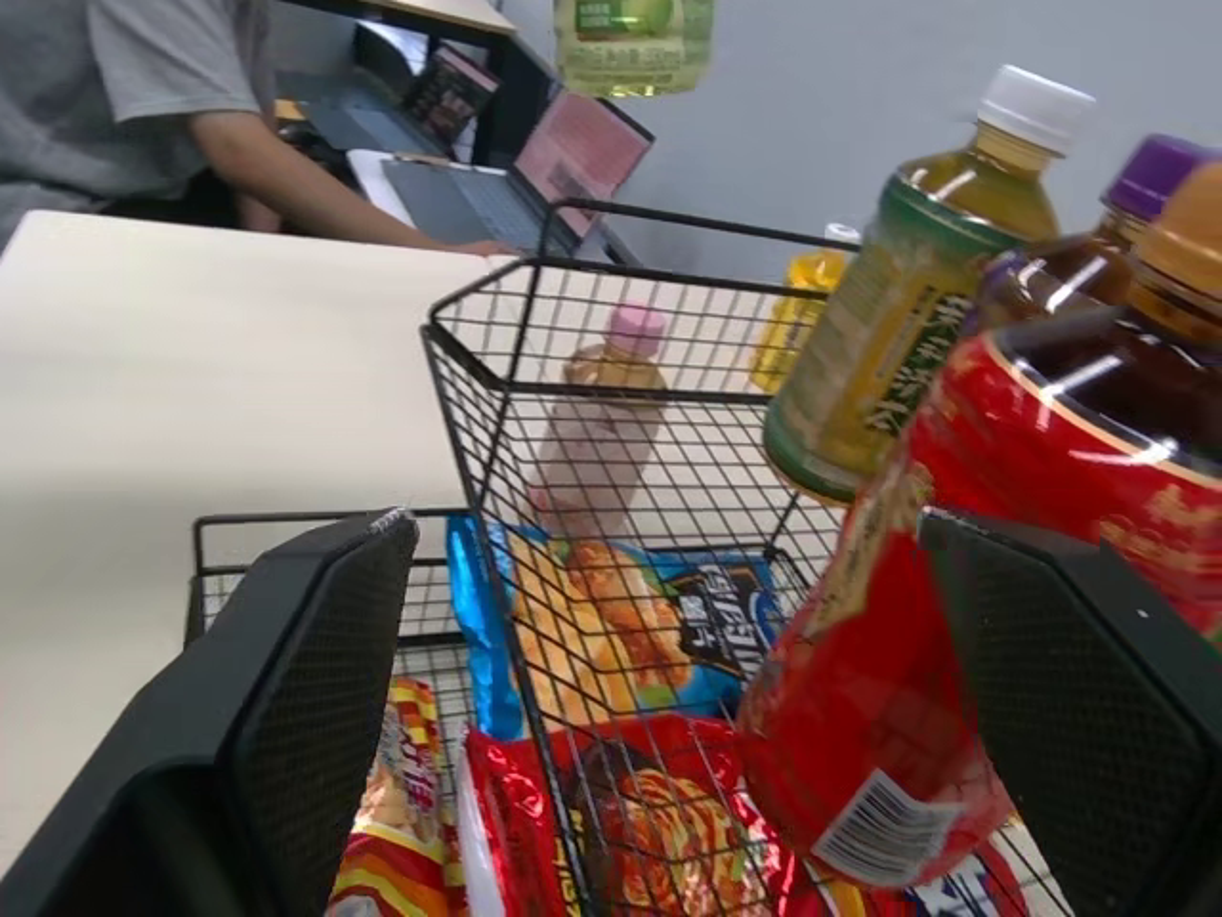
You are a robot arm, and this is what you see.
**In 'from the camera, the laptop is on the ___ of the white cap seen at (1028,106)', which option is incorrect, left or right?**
right

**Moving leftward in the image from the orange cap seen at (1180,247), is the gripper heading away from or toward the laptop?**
toward

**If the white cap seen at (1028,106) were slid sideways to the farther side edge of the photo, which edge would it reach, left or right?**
left

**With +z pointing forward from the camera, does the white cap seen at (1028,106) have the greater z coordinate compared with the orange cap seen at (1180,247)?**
yes

